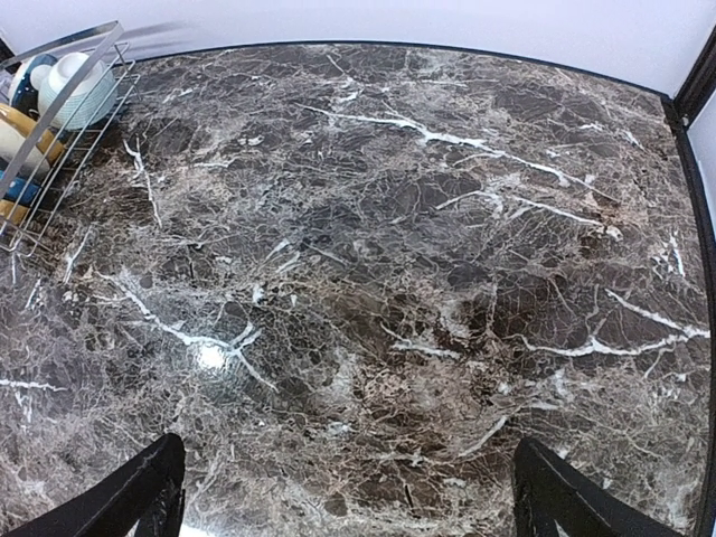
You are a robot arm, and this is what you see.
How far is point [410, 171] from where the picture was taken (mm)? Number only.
322
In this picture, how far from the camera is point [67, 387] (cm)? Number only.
28.7
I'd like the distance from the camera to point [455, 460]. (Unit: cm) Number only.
22.8
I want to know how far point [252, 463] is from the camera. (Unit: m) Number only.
0.245
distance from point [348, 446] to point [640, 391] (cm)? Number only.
22.3
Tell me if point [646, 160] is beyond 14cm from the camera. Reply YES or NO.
YES
